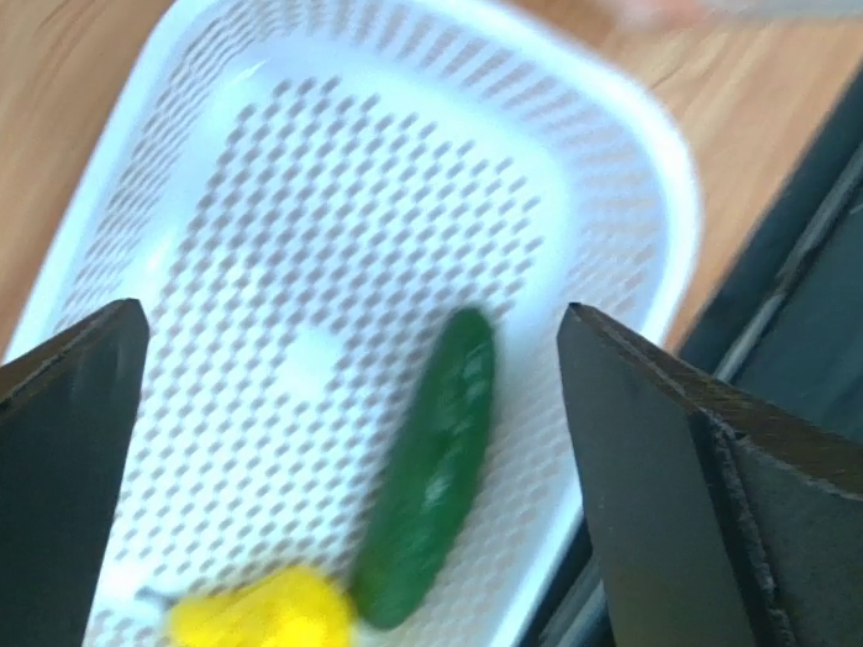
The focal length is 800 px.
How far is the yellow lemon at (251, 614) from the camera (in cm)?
38.3
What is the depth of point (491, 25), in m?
0.320
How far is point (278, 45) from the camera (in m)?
0.383
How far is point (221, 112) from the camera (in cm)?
38.4
